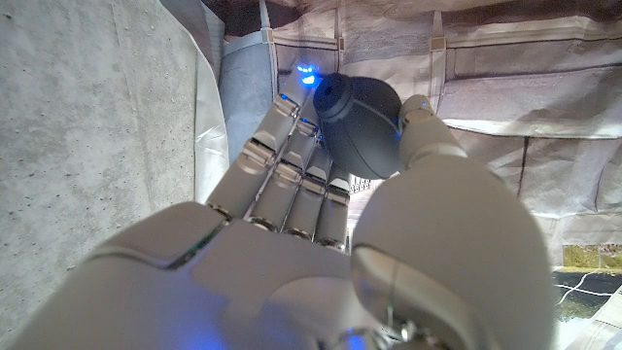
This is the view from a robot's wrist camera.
Please compute the straight-line distance between pixel (556, 75) and pixel (311, 59). (in m) A rough figure will do. Return JSON.
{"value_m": 0.46}
How far from pixel (255, 88) is pixel (567, 246)? (in m) A rough figure will do. Return JSON.
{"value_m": 0.75}
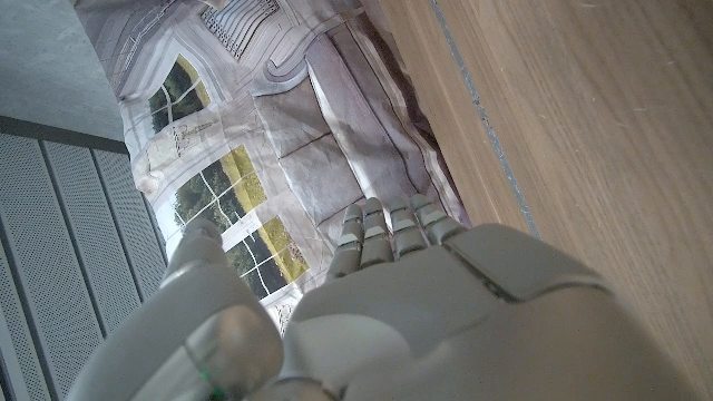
Please compute the straight-line distance between pixel (401, 154) and pixel (320, 221). (in m) A rough figure will do. Return JSON.
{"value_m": 0.25}
How far from pixel (308, 192) is pixel (647, 101)? (in m) A rough figure will do. Return JSON.
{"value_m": 0.54}
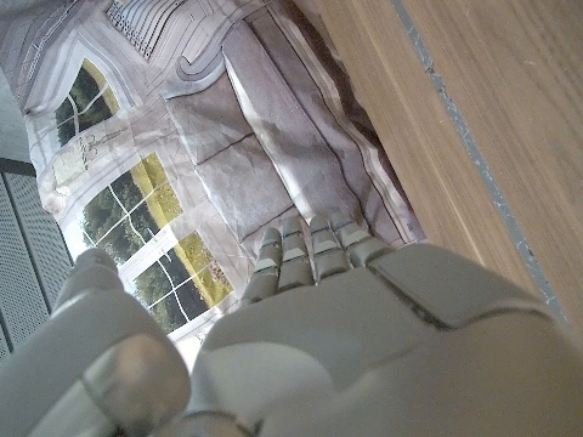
Please compute the straight-line distance between pixel (13, 77) and pixel (55, 188). (in m) A rough figure will do. Return JSON.
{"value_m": 0.36}
How far from pixel (5, 49) is pixel (456, 151)? (in m) A rough figure will do. Return JSON.
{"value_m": 1.12}
